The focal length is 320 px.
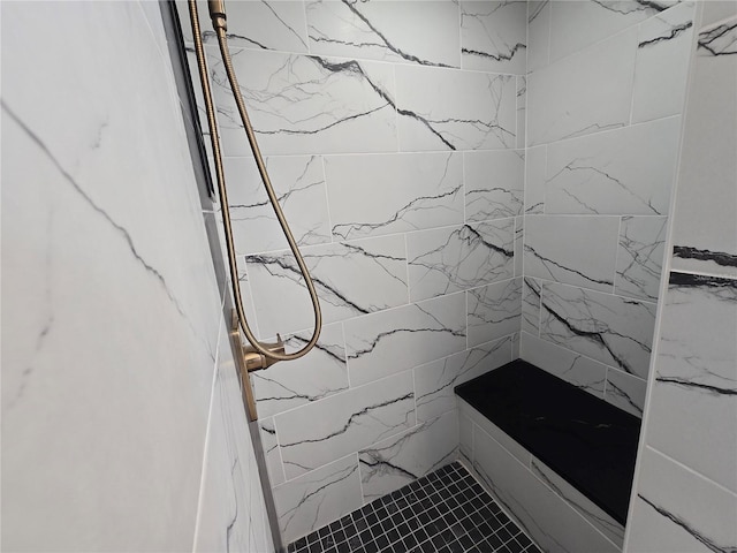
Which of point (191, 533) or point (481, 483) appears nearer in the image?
point (191, 533)

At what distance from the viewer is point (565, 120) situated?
49.5 inches

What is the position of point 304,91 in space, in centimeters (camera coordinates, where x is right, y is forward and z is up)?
(-20, 102, 58)

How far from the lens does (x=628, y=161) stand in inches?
43.4

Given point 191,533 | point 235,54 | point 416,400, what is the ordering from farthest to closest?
1. point 416,400
2. point 235,54
3. point 191,533

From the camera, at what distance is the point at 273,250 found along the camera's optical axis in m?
1.06

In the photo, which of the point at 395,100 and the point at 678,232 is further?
the point at 395,100

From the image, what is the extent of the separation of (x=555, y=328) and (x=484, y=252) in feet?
1.58

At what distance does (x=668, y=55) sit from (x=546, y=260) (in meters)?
0.77

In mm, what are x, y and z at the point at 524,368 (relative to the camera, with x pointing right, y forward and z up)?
(783, 1621, -460)

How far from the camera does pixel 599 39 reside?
3.64ft

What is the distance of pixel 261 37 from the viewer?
0.94 m

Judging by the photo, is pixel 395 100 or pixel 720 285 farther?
pixel 395 100

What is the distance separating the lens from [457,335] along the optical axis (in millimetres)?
1460

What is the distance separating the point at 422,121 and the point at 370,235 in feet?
1.52

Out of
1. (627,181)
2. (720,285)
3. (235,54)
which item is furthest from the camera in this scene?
(627,181)

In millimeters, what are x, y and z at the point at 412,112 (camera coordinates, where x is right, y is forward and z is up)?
(161, 1175, 597)

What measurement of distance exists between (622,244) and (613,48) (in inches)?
25.9

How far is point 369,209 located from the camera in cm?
117

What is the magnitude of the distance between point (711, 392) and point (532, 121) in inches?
49.3

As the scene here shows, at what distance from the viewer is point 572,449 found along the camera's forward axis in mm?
1153

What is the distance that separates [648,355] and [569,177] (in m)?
0.71

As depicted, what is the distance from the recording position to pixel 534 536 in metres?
1.24
